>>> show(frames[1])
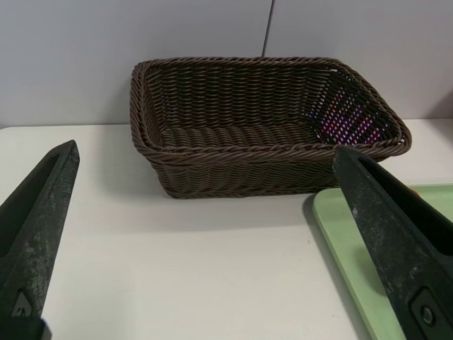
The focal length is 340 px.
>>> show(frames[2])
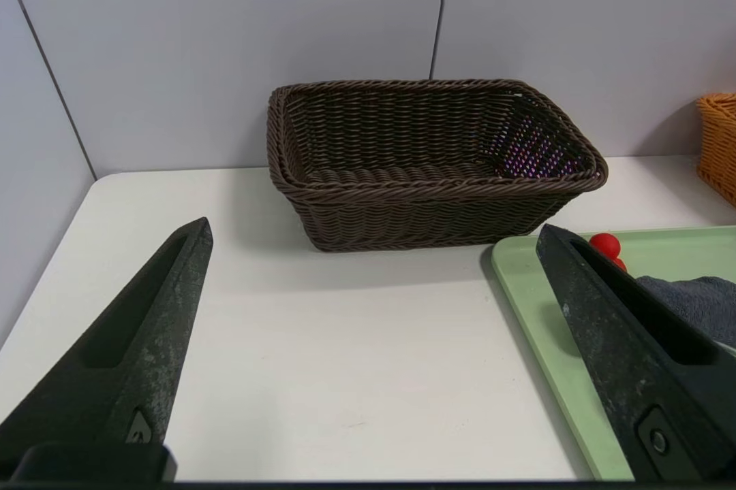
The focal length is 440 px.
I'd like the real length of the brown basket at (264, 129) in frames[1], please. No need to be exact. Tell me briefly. 29 centimeters end to end.
